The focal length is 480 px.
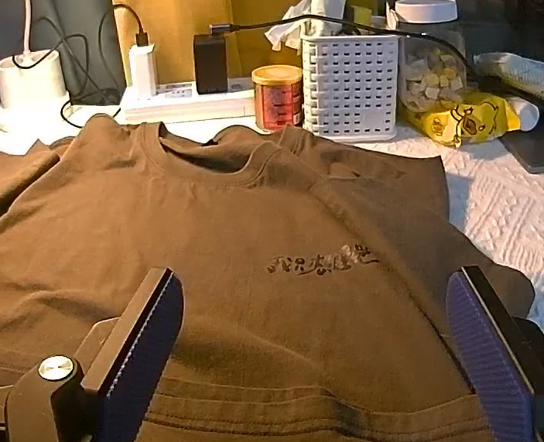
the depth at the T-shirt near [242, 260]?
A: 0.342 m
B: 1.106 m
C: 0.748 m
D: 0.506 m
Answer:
A
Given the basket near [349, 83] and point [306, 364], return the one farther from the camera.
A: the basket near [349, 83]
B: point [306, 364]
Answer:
A
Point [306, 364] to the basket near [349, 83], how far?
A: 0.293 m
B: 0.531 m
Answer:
A
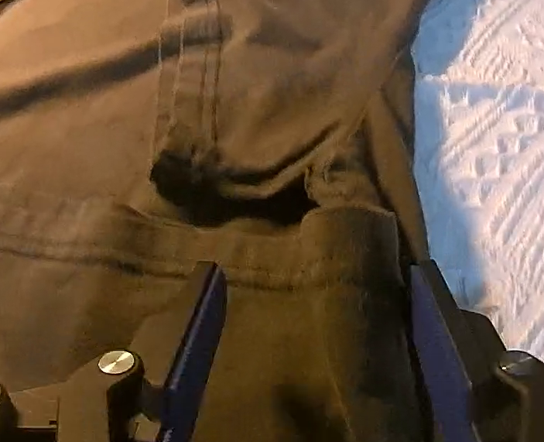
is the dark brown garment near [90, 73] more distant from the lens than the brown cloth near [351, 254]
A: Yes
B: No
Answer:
A
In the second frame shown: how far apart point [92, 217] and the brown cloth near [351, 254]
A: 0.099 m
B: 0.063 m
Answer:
A
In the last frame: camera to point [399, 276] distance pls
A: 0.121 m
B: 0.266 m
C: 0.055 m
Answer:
A
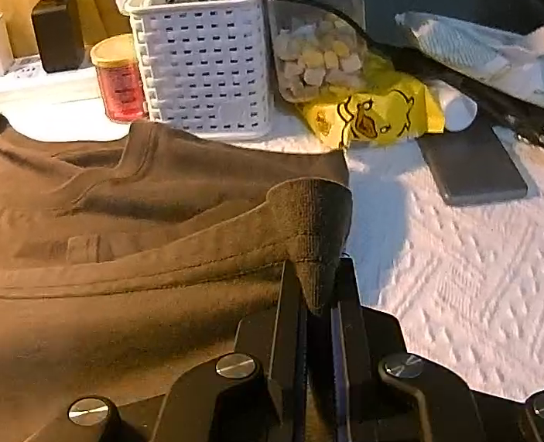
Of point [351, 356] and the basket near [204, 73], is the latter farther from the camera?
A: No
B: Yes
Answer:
B
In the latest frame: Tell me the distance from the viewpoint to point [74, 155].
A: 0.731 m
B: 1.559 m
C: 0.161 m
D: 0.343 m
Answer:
D
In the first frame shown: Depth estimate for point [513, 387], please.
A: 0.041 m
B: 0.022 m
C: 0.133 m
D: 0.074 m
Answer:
D
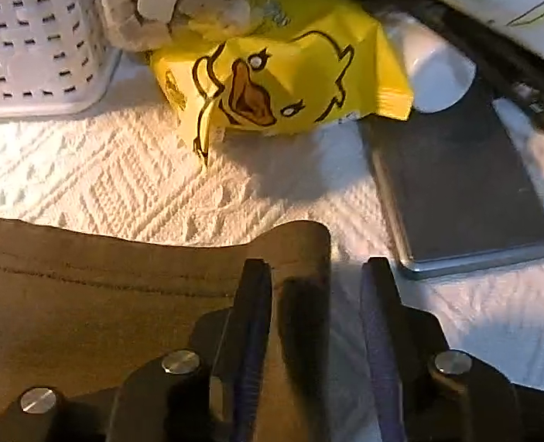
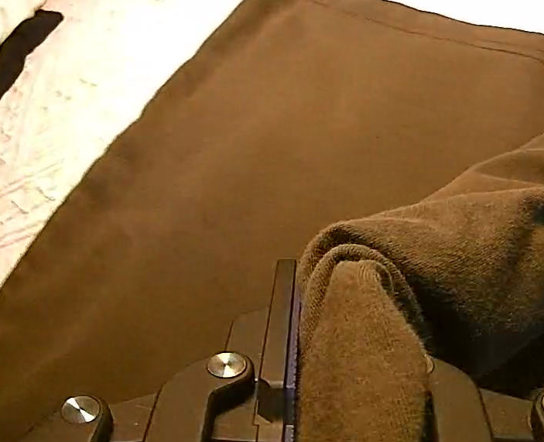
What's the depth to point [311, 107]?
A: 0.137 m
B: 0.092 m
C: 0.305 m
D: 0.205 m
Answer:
D
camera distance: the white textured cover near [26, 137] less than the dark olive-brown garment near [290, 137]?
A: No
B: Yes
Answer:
A
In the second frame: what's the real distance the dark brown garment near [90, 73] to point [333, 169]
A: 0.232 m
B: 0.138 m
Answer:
B
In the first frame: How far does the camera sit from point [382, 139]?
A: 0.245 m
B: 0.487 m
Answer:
B
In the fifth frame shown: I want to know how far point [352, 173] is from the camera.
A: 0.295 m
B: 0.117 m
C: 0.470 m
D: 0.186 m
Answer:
D
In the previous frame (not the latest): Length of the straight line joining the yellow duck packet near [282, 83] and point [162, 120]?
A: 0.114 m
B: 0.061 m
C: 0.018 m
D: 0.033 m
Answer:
B
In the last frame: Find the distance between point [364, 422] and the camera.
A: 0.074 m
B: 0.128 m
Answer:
A
